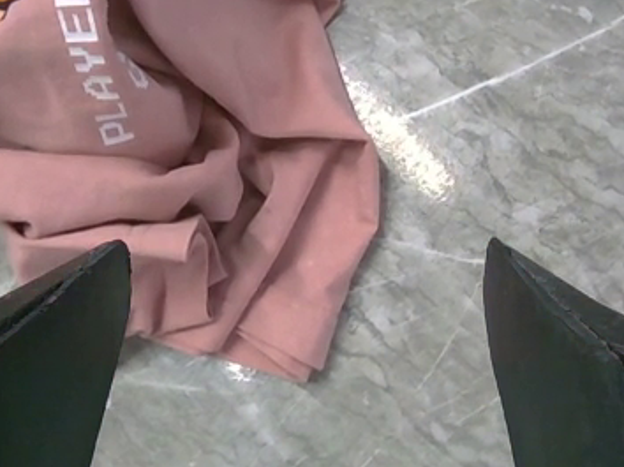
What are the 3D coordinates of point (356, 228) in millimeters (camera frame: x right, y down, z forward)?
(22, -3, 339)

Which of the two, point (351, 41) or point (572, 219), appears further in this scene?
point (351, 41)

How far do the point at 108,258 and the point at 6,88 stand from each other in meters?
0.168

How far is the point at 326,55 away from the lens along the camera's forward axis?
35.0 centimetres

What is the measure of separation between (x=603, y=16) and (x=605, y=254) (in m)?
0.119

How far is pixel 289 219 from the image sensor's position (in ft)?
1.102

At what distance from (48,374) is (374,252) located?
0.802ft

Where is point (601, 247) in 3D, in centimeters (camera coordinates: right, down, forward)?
(13.3, 0.6, 31.7)

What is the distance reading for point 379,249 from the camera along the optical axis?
0.343m

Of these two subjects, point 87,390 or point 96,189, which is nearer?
point 87,390

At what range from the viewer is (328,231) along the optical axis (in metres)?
0.344

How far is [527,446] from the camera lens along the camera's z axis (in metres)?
0.118

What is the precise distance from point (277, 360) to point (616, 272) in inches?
6.39

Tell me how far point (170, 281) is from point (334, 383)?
0.301ft

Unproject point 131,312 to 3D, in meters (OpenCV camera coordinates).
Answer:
(-0.085, 0.037, 0.334)

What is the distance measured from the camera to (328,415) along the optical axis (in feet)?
1.105

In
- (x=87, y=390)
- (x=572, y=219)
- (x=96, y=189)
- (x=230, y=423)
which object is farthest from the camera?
(x=230, y=423)

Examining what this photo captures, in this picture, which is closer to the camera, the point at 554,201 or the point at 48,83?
the point at 48,83

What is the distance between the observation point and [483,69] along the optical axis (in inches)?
13.52

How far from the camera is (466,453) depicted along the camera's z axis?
319 mm

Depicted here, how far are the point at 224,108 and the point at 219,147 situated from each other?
19 mm

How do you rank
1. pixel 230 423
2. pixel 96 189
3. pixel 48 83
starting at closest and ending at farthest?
pixel 48 83 → pixel 96 189 → pixel 230 423

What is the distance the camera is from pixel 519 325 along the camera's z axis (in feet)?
0.395
